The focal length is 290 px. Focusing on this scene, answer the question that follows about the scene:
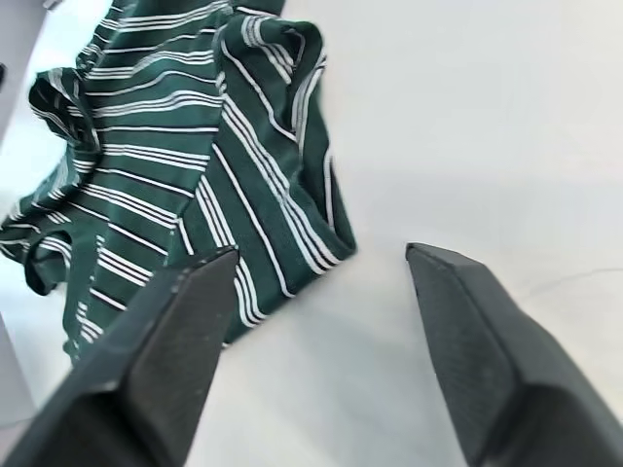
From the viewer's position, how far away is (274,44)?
0.139 m

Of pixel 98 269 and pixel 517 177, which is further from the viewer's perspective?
pixel 98 269

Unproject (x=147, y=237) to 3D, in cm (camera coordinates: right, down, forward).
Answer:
(-10.0, -0.4, 17.6)

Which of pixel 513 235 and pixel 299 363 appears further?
pixel 299 363

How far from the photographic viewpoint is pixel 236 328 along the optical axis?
0.129 metres

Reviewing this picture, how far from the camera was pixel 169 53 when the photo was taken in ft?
0.686

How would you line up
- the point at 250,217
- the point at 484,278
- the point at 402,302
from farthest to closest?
the point at 250,217, the point at 402,302, the point at 484,278

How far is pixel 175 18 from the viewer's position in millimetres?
213

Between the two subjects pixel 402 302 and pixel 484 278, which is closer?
pixel 484 278

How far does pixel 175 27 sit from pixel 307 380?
0.250 meters

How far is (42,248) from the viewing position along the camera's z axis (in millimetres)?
261

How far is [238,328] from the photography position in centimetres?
12.8

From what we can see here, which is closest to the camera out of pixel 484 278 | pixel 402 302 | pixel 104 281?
pixel 484 278

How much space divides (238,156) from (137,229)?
0.089 m

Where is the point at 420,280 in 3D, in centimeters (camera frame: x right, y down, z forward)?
(3.2, 1.1, 9.1)

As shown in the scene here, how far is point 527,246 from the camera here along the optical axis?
0.255ft

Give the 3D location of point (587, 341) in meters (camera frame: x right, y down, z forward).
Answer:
(0.066, 0.023, 0.071)

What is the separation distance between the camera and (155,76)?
21.6 centimetres

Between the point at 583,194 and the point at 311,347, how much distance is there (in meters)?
0.093

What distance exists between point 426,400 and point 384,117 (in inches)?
3.72

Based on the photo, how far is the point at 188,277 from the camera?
68 mm

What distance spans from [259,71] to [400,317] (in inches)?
5.08
